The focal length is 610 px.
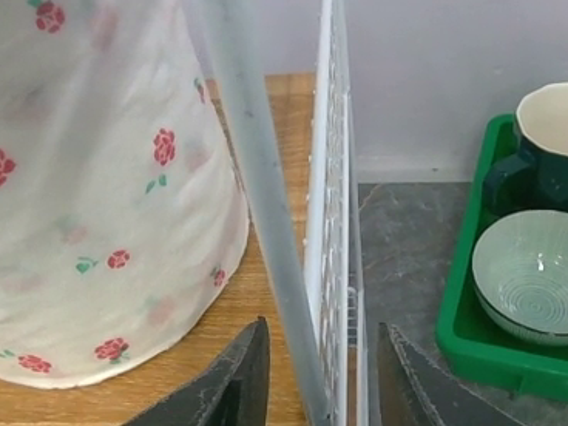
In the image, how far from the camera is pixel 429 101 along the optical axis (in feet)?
1.797

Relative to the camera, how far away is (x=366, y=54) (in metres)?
0.523

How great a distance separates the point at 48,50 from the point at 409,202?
18.22 inches

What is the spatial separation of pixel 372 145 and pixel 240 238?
1.342 feet

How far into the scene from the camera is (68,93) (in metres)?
0.127

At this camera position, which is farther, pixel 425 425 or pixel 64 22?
pixel 64 22

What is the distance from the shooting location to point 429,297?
1.579 feet

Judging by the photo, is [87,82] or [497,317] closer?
[87,82]

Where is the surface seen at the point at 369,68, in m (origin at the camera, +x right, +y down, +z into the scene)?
(0.076, -0.126, 0.533)

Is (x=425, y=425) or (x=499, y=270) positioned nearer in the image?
(x=425, y=425)

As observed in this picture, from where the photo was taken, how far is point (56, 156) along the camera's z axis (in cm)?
13.2

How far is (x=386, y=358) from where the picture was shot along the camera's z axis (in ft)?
0.390

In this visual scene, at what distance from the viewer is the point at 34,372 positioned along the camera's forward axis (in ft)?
0.584

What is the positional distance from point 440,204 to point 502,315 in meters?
0.173

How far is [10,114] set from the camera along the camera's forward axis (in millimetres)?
122

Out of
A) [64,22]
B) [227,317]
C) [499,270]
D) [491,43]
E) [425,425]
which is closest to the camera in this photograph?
[425,425]

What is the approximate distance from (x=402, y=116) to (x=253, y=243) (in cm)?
38.7

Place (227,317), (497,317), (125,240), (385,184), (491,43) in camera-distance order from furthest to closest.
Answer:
(385,184), (491,43), (497,317), (227,317), (125,240)

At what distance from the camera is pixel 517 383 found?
39.6 cm

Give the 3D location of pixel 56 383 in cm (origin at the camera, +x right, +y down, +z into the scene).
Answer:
(-6.7, 5.1, 18.1)

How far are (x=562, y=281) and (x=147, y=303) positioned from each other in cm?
33.9

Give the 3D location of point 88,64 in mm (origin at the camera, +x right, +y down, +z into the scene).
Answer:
(-39, -30, 128)

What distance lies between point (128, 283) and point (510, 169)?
34.1 centimetres
